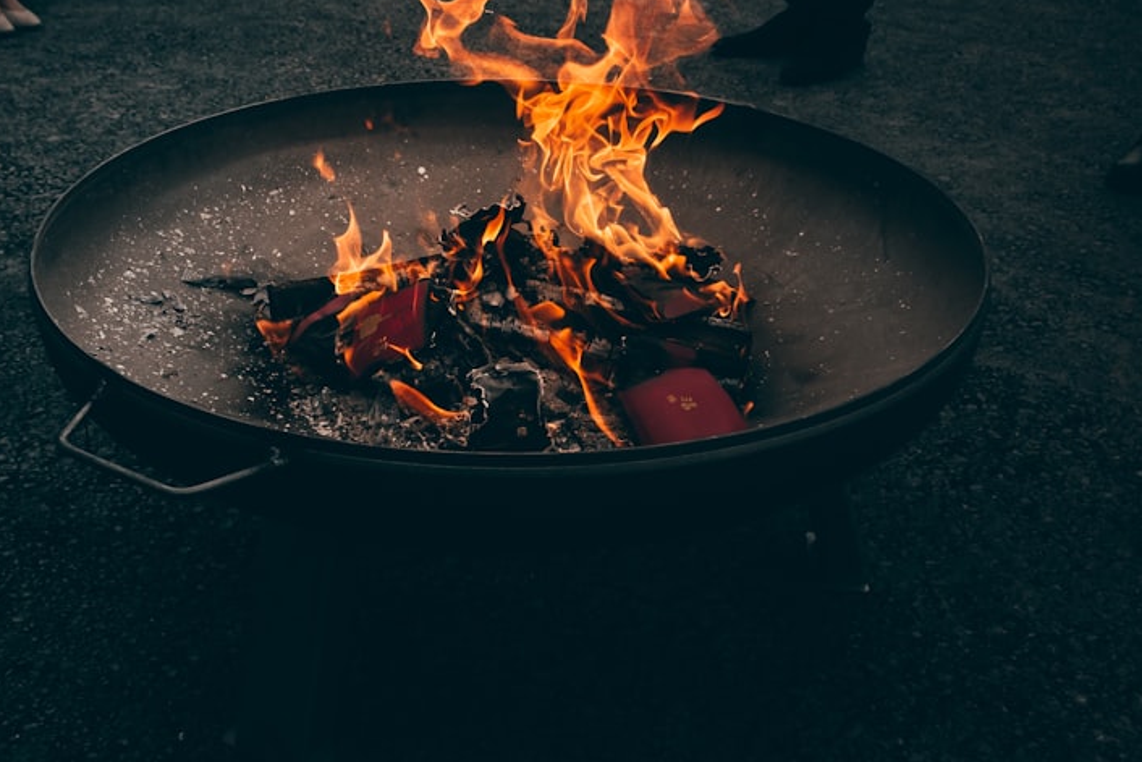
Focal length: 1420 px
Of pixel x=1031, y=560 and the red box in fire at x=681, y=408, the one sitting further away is pixel x=1031, y=560.
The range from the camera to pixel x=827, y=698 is 3.8 feet.
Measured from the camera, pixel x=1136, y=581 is 4.2 feet away.
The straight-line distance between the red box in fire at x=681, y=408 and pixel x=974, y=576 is 1.2 feet.
